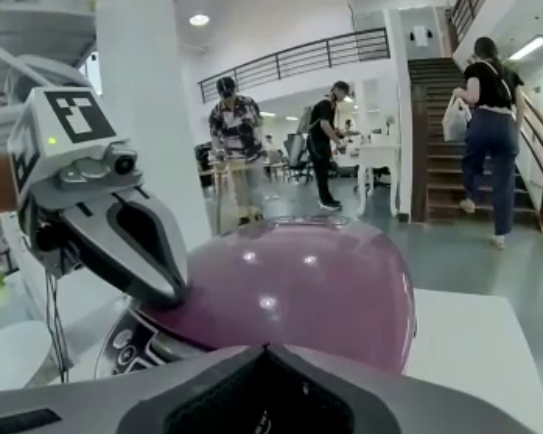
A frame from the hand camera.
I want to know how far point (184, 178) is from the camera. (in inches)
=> 35.7 inches.
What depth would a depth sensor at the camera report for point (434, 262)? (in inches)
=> It's roughly 59.1 inches from the lens.
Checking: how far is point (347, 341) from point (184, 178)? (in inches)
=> 35.5 inches or so.
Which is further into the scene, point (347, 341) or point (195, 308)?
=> Point (195, 308).
